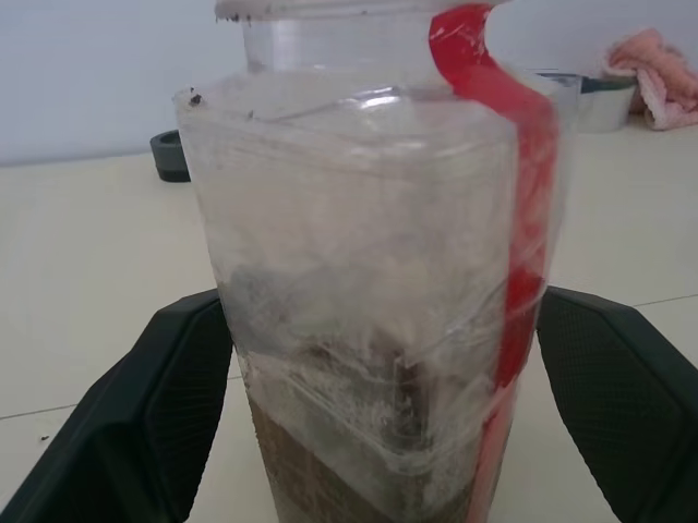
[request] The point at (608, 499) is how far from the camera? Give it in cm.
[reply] 6.8 cm
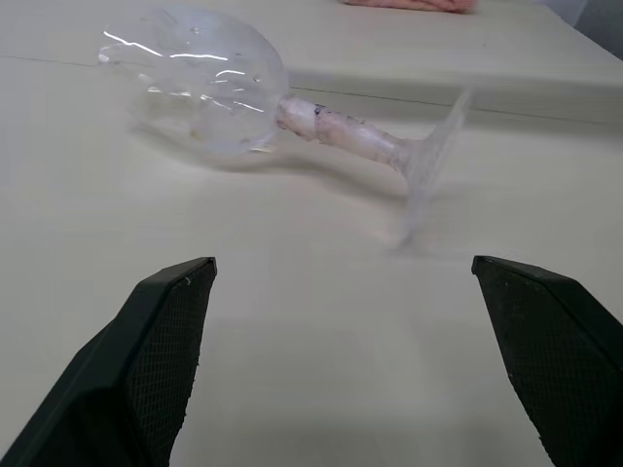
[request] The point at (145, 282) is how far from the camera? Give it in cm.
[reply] 7.5 cm
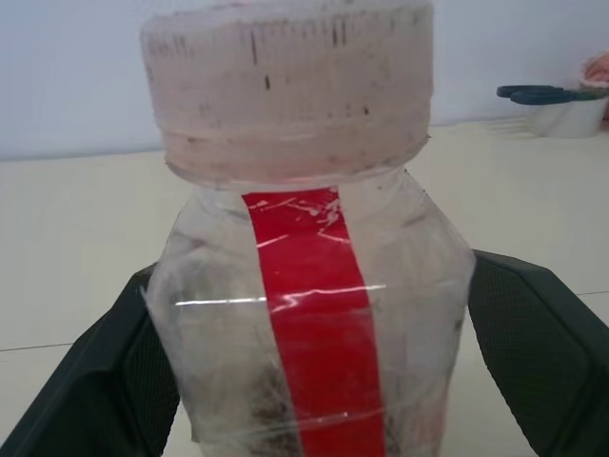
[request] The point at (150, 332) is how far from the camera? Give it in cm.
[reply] 6.6 cm
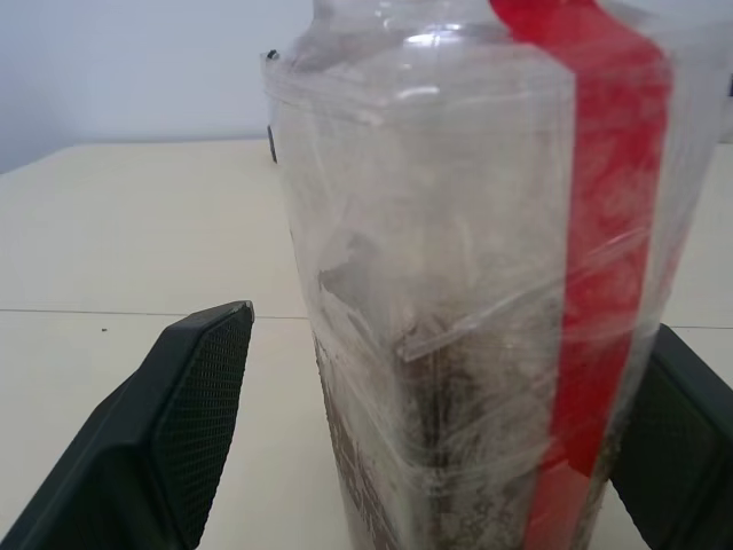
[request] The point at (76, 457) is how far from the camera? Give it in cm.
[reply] 5.5 cm
